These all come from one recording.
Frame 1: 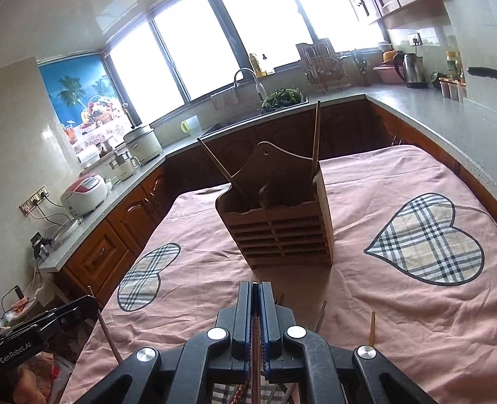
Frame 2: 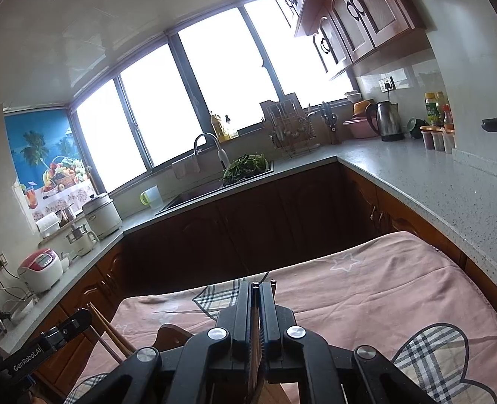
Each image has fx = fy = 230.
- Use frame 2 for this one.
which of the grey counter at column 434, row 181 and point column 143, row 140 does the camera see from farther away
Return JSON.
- {"value": "point column 143, row 140"}
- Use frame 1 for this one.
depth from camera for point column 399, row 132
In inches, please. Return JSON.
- {"value_in": 29.7}
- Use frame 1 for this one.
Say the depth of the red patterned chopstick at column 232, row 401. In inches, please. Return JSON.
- {"value_in": 7.4}
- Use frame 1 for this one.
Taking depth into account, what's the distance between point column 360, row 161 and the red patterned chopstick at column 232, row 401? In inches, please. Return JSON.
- {"value_in": 23.3}
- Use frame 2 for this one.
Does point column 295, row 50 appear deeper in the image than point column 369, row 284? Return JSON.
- {"value": true}
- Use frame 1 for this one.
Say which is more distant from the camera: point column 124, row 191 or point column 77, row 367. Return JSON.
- {"value": "point column 124, row 191"}
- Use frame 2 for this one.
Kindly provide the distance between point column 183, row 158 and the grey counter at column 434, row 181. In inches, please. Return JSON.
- {"value_in": 65.9}
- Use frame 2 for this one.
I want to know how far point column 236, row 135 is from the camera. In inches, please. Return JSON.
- {"value_in": 68.8}
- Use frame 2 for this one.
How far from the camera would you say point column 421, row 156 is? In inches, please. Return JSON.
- {"value_in": 26.7}
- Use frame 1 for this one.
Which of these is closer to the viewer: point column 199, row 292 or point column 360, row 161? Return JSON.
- {"value": "point column 199, row 292"}
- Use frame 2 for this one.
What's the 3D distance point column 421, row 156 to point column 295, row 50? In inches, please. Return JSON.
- {"value_in": 58.2}
